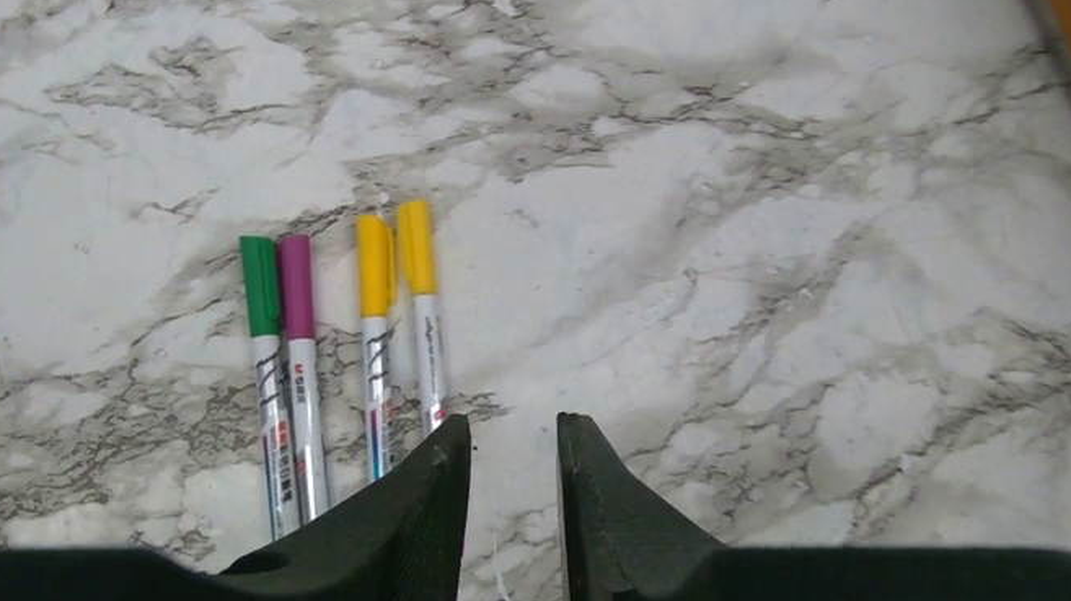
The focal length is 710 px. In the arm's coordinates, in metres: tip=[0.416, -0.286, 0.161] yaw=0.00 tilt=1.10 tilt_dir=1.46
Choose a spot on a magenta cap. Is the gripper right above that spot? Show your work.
Magenta cap: pixel (295, 246)
Where the gripper would land: (452, 459)
Offset right in the image ≈ -0.064 m
Offset up in the image ≈ 0.081 m
Image right, in the arm's axes = (cos(yaw), sin(yaw)) = (cos(0.00), sin(0.00)) = (1.000, 0.000)
Image up, in the arm's axes = (-sin(yaw), cos(yaw)) = (0.000, 1.000)
Move = offset right × image right + offset up × image up = -0.064 × (1.000, 0.000) + 0.081 × (0.000, 1.000) = (-0.064, 0.081) m
New position = tip + move = (0.416, -0.286) + (-0.064, 0.081) = (0.352, -0.205) m
Length of the move = √((-0.064)² + 0.081²) = 0.103 m
Lined up (within 0.02 m)? 0.103 ≥ 0.02, so no
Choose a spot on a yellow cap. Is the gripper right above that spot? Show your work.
Yellow cap: pixel (414, 227)
Where the gripper would land: (452, 459)
Offset right in the image ≈ -0.019 m
Offset up in the image ≈ 0.093 m
Image right, in the arm's axes = (cos(yaw), sin(yaw)) = (cos(0.00), sin(0.00)) = (1.000, 0.000)
Image up, in the arm's axes = (-sin(yaw), cos(yaw)) = (0.000, 1.000)
Move = offset right × image right + offset up × image up = -0.019 × (1.000, 0.000) + 0.093 × (0.000, 1.000) = (-0.019, 0.093) m
New position = tip + move = (0.416, -0.286) + (-0.019, 0.093) = (0.397, -0.193) m
Length of the move = √((-0.019)² + 0.093²) = 0.095 m
Lined up (within 0.02 m)? 0.095 ≥ 0.02, so no
